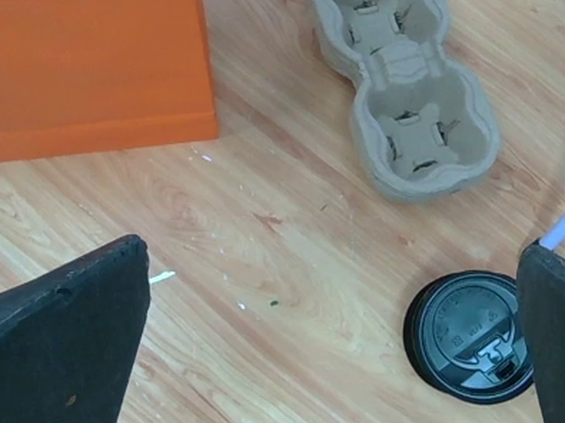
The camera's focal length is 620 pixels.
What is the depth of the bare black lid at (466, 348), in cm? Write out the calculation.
Actual span ≈ 9.2 cm
Endpoints: (452, 273), (477, 403)
Span in the image = √((477 − 452)² + (403 − 273)²) = 132 px
Depth = focal length × actual span / span in the image = 620 × 9.2 / 132 = 43.2 cm
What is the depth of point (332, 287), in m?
0.494
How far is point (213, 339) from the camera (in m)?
0.469
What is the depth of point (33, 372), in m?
0.096
